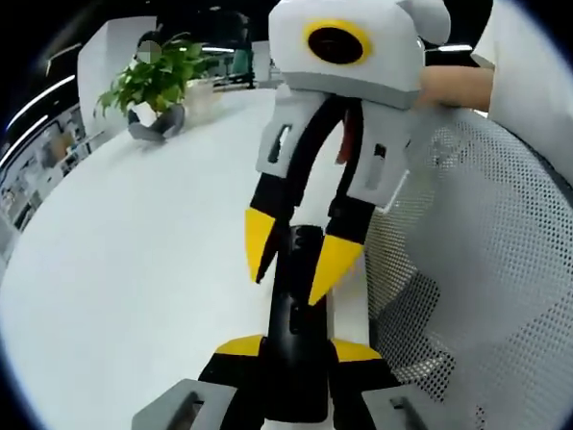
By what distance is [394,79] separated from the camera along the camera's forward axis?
0.223 ft

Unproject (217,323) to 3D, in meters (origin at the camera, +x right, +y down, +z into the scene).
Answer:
(-0.053, 0.079, 0.130)

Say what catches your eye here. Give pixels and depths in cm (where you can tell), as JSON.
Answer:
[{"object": "black remote control", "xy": [296, 316], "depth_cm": 11.7}, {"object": "white table", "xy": [128, 258], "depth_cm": 17.3}, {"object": "potted plant", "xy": [155, 81]}]

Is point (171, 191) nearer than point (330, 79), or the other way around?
point (330, 79)

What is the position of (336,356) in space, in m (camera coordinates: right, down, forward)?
(0.023, 0.066, 0.077)

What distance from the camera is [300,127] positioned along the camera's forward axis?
11.7 centimetres

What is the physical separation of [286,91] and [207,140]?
356 millimetres

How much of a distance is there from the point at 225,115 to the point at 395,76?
2.138ft

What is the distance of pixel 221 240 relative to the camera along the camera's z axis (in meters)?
0.192

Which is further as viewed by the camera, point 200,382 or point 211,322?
point 211,322

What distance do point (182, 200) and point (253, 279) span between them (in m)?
0.173

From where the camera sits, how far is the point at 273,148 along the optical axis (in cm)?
12.7

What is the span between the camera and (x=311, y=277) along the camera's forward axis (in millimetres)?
143

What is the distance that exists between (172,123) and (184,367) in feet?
1.840

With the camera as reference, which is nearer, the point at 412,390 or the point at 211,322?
the point at 412,390

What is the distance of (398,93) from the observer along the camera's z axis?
7.3 cm

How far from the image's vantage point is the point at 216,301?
144 mm

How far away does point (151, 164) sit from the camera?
35.0 cm
